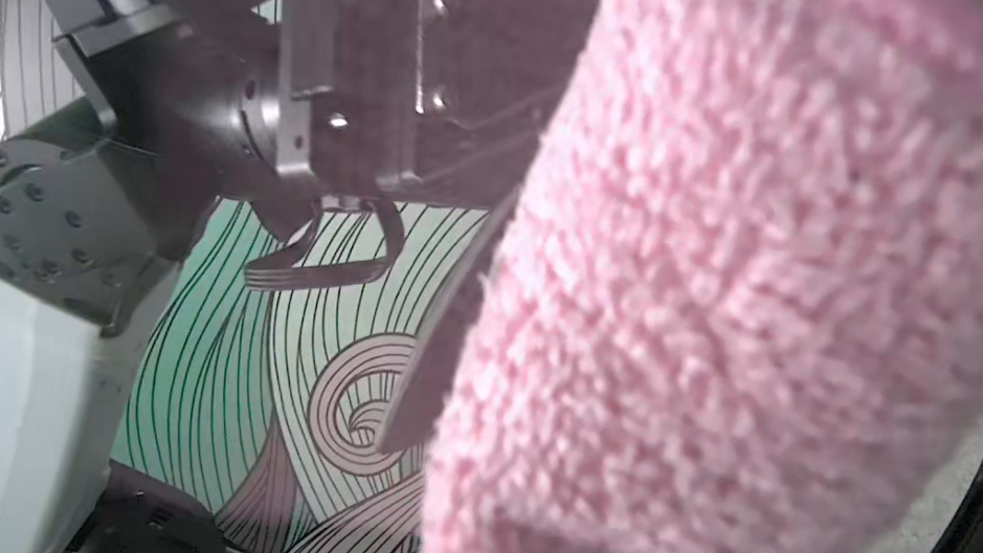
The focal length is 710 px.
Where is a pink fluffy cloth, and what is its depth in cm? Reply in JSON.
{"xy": [835, 184], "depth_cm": 5.3}
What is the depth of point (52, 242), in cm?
23.8
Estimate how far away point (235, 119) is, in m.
0.225
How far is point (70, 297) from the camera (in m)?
0.251
